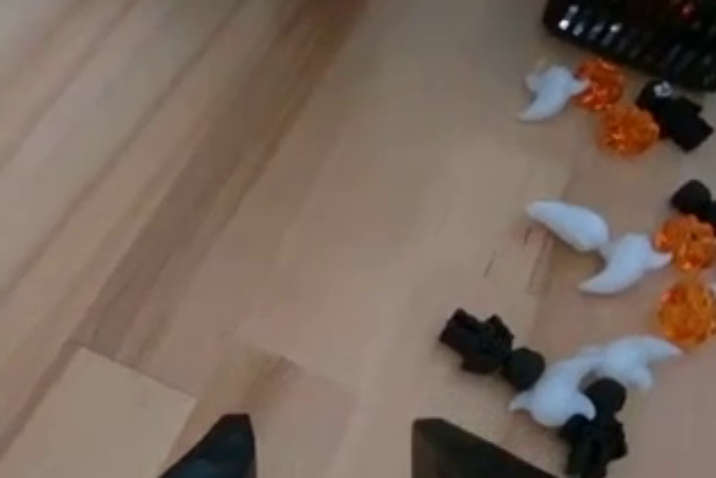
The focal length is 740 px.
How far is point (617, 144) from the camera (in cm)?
31.3
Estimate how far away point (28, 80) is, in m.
0.287
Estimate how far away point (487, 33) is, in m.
0.341
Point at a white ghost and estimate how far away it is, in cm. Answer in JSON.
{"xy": [555, 85], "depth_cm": 31.7}
